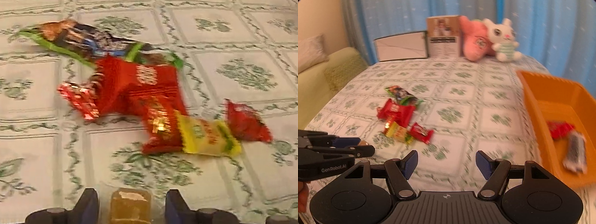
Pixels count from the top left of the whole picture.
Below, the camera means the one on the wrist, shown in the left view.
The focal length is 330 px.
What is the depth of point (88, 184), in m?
0.189
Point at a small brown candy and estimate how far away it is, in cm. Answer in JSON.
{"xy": [131, 208], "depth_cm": 15.7}
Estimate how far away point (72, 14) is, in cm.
33.5
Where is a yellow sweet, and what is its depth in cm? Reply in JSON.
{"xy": [210, 138], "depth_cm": 19.9}
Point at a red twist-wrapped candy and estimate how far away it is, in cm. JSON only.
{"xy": [247, 122], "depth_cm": 20.8}
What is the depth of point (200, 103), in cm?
24.4
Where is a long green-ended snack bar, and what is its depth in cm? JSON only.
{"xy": [93, 43], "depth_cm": 26.6}
